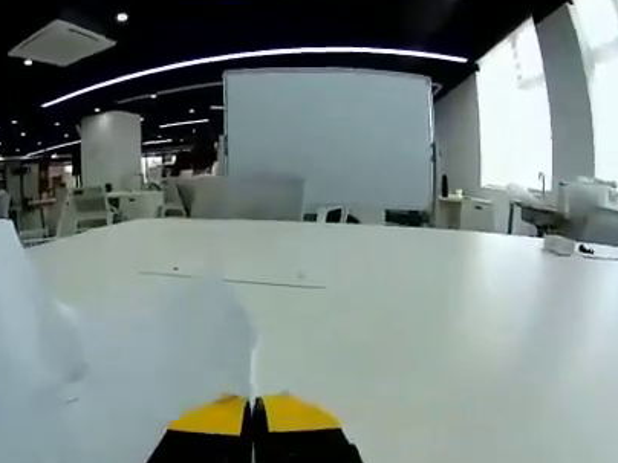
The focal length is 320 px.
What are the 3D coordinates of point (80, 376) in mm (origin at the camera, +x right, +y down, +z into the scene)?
(-176, 115, 187)

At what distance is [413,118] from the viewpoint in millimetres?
1279

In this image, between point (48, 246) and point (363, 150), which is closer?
point (48, 246)

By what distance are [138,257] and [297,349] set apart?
42.8 centimetres

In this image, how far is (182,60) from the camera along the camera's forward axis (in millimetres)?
3767

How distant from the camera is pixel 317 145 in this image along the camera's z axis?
4.229 feet

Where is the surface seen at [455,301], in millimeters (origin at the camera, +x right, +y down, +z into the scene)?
(195, 87, 386)

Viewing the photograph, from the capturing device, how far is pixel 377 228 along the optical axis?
3.130ft

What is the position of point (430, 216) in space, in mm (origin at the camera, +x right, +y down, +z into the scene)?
(545, -73, 1369)

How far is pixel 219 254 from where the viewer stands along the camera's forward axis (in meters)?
0.599

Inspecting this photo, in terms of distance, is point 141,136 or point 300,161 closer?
point 300,161

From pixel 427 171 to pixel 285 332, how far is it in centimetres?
120.8

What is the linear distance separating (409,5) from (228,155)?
307.0 centimetres

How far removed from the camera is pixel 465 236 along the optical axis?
2.859 feet

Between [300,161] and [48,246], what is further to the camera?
[300,161]

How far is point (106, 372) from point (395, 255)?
532mm

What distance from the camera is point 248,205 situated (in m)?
1.165

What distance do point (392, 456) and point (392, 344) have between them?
139 millimetres

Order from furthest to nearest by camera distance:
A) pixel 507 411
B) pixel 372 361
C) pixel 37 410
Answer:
pixel 372 361
pixel 507 411
pixel 37 410

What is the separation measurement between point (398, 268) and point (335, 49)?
4038 millimetres

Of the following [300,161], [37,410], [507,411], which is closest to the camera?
[37,410]

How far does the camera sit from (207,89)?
5.056m

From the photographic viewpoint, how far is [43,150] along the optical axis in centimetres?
412.1
